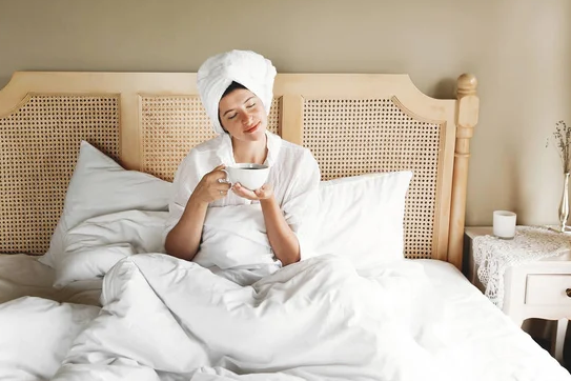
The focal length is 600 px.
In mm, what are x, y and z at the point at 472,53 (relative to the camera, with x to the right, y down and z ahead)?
(735, -539, 2380)

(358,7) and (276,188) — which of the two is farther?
(358,7)

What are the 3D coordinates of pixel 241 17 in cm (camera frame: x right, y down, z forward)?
(-17, -66, 230)

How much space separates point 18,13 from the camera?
2.26 metres

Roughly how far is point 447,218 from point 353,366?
3.95 ft

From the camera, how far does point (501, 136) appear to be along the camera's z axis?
244cm

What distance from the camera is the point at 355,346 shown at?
1328 millimetres

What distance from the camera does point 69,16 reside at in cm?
227

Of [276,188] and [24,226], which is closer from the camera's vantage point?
[276,188]

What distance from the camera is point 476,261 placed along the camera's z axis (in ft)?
7.39

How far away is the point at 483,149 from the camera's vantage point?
245 cm

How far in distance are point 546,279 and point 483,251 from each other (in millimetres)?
229

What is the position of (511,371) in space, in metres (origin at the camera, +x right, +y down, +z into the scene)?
(0.57, 0.46, 1.54)

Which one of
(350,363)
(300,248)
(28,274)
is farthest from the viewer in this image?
(28,274)

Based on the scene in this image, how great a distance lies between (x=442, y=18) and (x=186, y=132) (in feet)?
3.55

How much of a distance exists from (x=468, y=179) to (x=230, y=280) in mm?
1225

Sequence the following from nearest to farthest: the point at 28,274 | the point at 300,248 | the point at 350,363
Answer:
the point at 350,363
the point at 300,248
the point at 28,274

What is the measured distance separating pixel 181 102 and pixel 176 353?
115cm

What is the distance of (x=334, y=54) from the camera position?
2344 mm

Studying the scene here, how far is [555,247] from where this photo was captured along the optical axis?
2158 mm

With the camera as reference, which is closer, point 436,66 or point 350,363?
point 350,363

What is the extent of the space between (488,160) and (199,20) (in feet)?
4.19

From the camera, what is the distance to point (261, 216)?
1.76m
